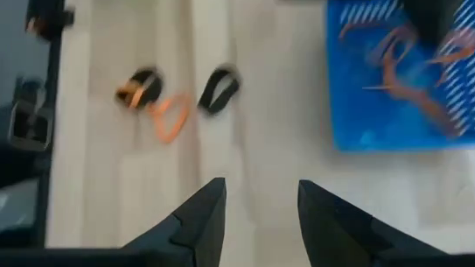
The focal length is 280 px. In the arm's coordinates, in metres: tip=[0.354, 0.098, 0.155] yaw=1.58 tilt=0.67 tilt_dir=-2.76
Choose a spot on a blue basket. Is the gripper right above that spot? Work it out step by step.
Blue basket: pixel (380, 122)
Spot straight below the gripper: (297, 205)
Gap right in the image ~ 0.079 m
Gap up in the image ~ 0.071 m
Image right, in the arm's axes = (cos(yaw), sin(yaw)) = (cos(1.58), sin(1.58)) = (-0.009, 1.000)
Image up, in the arm's axes = (-sin(yaw), cos(yaw)) = (-1.000, -0.009)
Move = gap right * image right + gap up * image up = 0.079 * (-0.009, 1.000) + 0.071 * (-1.000, -0.009) = (-0.072, 0.078) m
Goal = tip + move = (0.354, 0.098) + (-0.072, 0.078) = (0.282, 0.176) m
Length of the move = sqrt((-0.072)**2 + 0.078**2) = 0.106 m
Lined up (within 0.02 m)? 0.106 >= 0.02, so no
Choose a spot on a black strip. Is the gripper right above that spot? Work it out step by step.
Black strip: pixel (212, 107)
Spot straight below the gripper: (297, 205)
Gap right in the image ~ -0.078 m
Gap up in the image ~ 0.096 m
Image right, in the arm's axes = (cos(yaw), sin(yaw)) = (cos(1.58), sin(1.58)) = (-0.009, 1.000)
Image up, in the arm's axes = (-sin(yaw), cos(yaw)) = (-1.000, -0.009)
Move = gap right * image right + gap up * image up = -0.078 * (-0.009, 1.000) + 0.096 * (-1.000, -0.009) = (-0.095, -0.079) m
Goal = tip + move = (0.354, 0.098) + (-0.095, -0.079) = (0.259, 0.019) m
Length of the move = sqrt((-0.095)**2 + (-0.079)**2) = 0.124 m
Lined up (within 0.02 m)? 0.124 >= 0.02, so no
